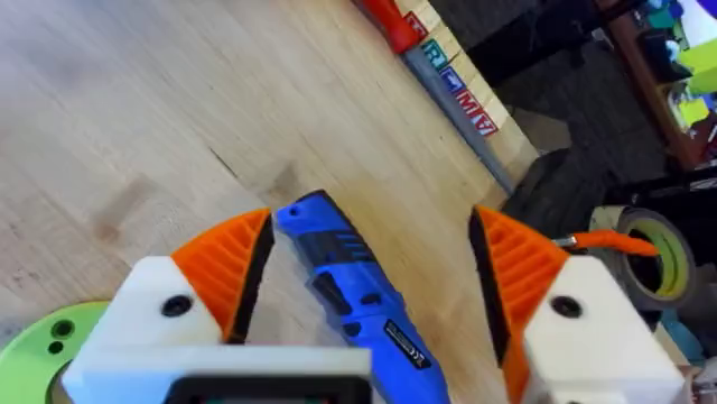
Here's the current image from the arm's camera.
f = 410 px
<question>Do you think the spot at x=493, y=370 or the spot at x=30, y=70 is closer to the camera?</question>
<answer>The spot at x=30, y=70.</answer>
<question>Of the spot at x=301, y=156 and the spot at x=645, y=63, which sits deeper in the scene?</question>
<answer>The spot at x=645, y=63.</answer>
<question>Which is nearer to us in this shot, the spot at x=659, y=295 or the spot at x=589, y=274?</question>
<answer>The spot at x=589, y=274.</answer>
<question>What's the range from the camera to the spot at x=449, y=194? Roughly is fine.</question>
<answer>0.42 metres.</answer>
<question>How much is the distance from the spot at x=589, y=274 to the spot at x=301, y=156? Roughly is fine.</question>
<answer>0.24 metres.</answer>
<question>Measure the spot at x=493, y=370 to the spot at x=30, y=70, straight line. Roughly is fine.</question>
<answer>0.43 metres.</answer>
